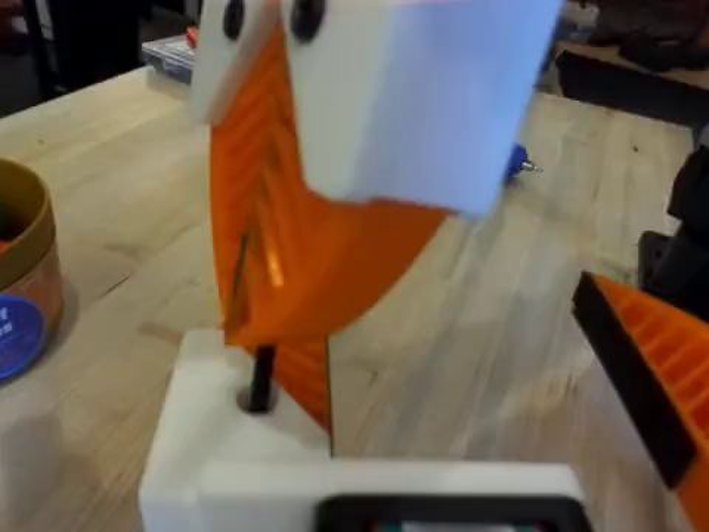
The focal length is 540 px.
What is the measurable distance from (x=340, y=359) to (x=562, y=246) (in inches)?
10.93

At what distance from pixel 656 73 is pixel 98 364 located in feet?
6.639

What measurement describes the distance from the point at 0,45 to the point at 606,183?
3.810 m

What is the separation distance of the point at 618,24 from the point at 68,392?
219.9 centimetres

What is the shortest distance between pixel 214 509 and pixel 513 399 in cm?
31.3

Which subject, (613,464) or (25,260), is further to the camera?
(613,464)

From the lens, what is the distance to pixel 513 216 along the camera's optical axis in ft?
1.882

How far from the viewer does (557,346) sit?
422 millimetres

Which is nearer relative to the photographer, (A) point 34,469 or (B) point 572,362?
(A) point 34,469

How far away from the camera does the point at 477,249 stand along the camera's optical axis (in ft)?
1.694

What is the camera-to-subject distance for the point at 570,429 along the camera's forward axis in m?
0.360

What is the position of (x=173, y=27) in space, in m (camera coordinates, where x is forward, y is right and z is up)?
(2.374, -0.809, 1.065)

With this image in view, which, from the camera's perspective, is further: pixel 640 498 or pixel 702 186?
pixel 702 186

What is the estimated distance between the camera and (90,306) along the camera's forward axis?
38.8 centimetres

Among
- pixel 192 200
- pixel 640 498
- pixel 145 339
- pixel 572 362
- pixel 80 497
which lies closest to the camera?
pixel 80 497

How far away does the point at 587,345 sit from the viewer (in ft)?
1.402

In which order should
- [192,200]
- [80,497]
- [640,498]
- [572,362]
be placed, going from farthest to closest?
[192,200]
[572,362]
[640,498]
[80,497]

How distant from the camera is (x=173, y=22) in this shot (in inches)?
93.90

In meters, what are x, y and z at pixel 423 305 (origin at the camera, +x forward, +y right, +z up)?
(0.440, 0.055, -0.032)

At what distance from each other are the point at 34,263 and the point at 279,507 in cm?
27.3

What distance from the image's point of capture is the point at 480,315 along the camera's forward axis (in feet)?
1.444

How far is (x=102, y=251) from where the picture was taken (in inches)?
17.32

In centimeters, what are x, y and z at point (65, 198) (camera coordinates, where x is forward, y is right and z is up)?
(49.4, -27.2, 6.3)
